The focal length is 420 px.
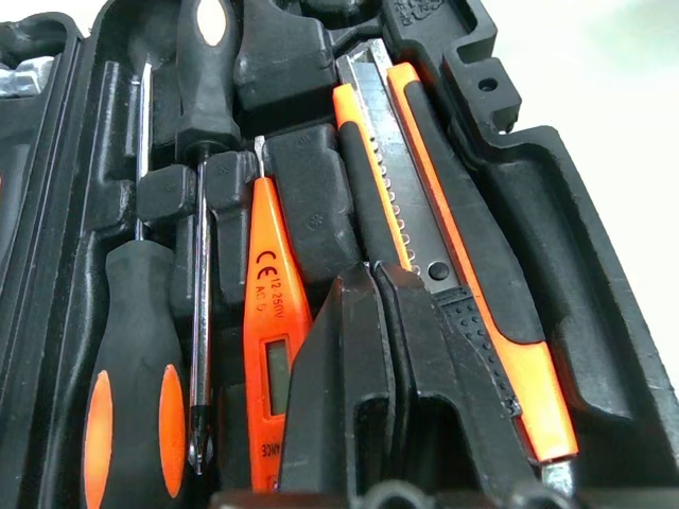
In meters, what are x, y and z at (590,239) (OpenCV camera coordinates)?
(0.055, -0.004, 0.091)

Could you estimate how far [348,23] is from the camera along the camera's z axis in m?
0.16

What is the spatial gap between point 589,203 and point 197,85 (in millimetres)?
125

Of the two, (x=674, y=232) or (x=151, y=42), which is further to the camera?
(x=151, y=42)

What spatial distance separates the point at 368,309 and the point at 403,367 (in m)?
0.01

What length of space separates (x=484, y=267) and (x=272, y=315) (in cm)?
5.3

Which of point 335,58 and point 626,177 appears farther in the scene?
point 335,58

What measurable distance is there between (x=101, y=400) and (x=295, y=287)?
53mm

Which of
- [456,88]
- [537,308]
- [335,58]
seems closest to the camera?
[537,308]

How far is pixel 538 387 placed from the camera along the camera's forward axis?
86 mm

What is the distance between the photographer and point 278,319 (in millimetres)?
103

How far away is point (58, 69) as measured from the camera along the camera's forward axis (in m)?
0.17

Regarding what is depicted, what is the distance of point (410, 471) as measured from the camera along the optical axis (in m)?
0.06

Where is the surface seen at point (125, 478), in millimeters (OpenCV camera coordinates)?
(-45, 48, 90)

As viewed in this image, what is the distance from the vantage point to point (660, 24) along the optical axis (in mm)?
141

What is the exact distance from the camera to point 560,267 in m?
0.09

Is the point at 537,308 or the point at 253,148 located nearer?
the point at 537,308

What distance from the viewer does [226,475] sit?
9.6 cm

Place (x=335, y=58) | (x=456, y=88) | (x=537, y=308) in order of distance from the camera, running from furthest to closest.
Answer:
(x=335, y=58)
(x=456, y=88)
(x=537, y=308)

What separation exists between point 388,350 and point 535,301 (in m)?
0.05

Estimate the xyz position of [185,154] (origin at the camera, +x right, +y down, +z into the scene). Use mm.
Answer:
(-49, -33, 136)

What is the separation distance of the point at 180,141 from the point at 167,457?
0.09 meters

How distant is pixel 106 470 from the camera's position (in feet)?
0.30
